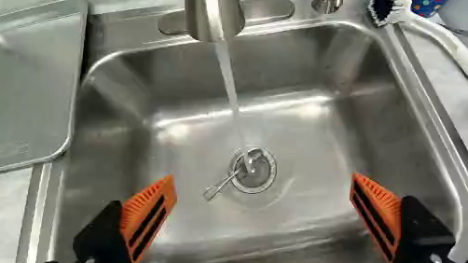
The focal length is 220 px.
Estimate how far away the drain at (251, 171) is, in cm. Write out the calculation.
Physical size ≈ 10.0 cm
Opposite edges: (235, 176), (275, 165)
Apparent size = √((275 − 235)² + (176 − 165)²) = 41 px
Depth = focal length × physical size / apparent size = 220 × 10.0 / 41 = 53.7 cm
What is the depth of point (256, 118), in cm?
56.6
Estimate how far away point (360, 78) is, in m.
0.48
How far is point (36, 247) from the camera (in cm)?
27.7
